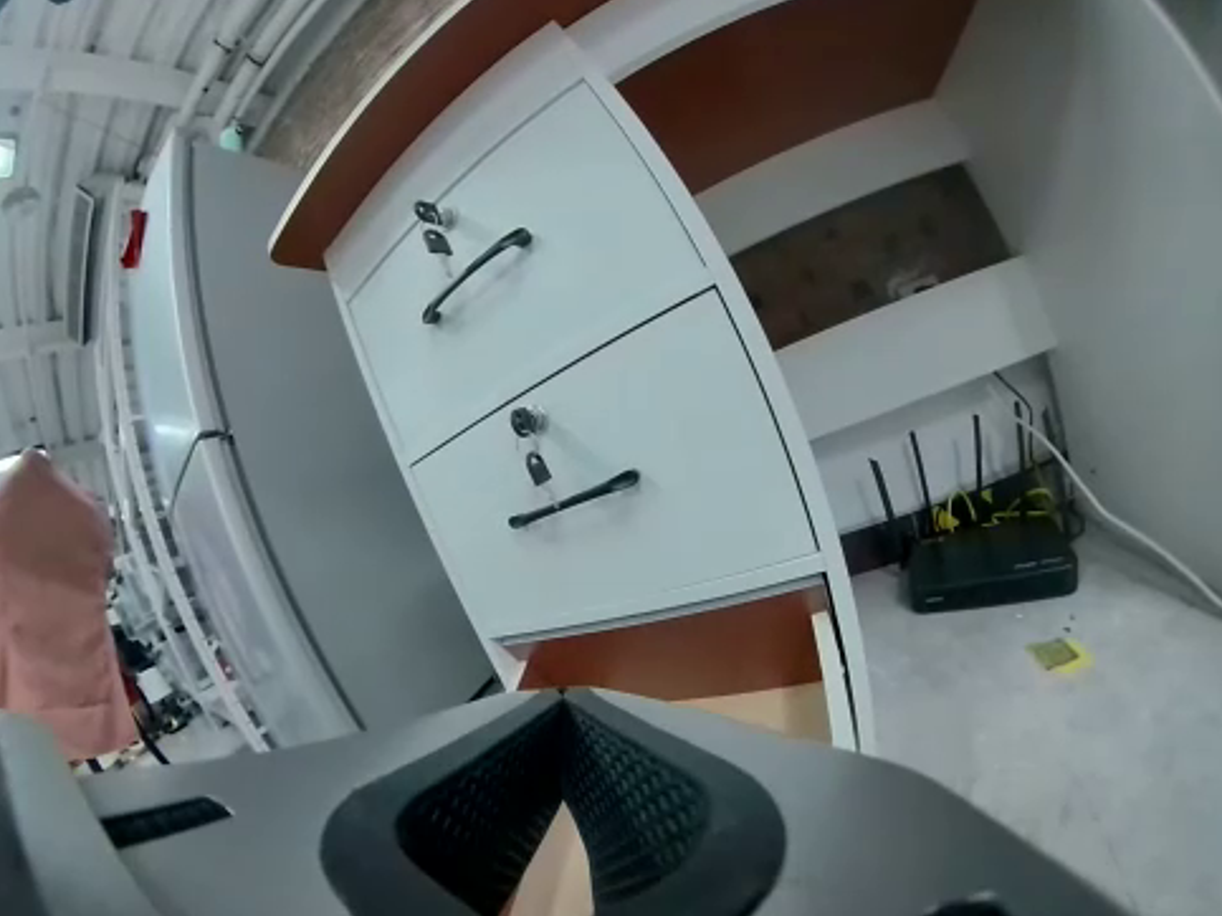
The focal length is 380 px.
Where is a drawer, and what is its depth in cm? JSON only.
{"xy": [666, 403], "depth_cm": 22.5}
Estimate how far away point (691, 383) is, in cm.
21.5
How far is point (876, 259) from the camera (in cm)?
50.3
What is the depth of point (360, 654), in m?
0.573
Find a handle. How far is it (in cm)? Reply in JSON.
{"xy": [519, 236], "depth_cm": 22.5}
